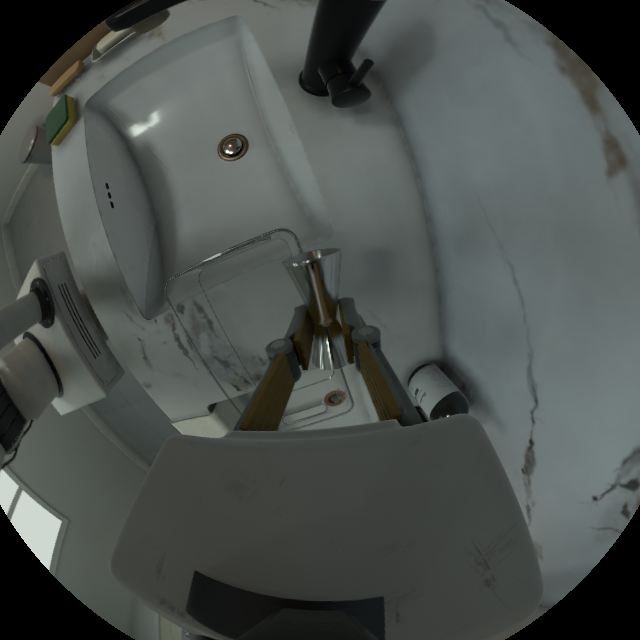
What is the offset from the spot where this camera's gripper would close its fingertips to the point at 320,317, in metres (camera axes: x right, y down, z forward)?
(-0.004, -0.005, -0.008)

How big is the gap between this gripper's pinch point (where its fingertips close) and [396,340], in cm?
22.4

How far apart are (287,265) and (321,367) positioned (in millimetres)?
85

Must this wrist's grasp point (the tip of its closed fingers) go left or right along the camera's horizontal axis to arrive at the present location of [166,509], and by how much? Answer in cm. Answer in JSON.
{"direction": "left", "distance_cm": 4.2}

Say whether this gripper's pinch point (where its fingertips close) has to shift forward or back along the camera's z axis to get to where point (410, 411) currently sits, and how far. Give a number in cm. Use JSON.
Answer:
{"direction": "back", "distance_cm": 9.6}

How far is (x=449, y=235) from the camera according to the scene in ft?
0.826

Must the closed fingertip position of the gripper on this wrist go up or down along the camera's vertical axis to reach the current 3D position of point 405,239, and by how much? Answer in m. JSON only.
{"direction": "up", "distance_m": 0.119}

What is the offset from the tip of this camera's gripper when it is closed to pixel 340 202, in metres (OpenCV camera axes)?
(0.022, -0.153, 0.085)

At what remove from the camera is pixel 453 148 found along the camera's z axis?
0.162m

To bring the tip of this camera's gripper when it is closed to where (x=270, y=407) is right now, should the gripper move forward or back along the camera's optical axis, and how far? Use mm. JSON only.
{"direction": "back", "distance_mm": 75}

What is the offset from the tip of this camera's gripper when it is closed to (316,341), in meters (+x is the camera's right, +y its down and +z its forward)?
(-0.007, 0.014, 0.004)

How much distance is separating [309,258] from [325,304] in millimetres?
44

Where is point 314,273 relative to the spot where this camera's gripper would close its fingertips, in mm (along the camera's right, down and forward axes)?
(-8, -33, -32)

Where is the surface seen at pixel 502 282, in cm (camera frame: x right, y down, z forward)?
(20.4, -4.2, 18.8)

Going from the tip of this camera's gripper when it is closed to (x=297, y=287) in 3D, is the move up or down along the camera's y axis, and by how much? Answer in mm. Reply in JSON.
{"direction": "up", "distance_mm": 26}

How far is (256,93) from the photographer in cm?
25.1

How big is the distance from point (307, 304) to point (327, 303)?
0.58 inches

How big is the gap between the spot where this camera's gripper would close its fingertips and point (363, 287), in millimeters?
156

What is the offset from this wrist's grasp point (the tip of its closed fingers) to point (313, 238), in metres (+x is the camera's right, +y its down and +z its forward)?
(-0.014, -0.121, 0.135)

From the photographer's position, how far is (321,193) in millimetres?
249
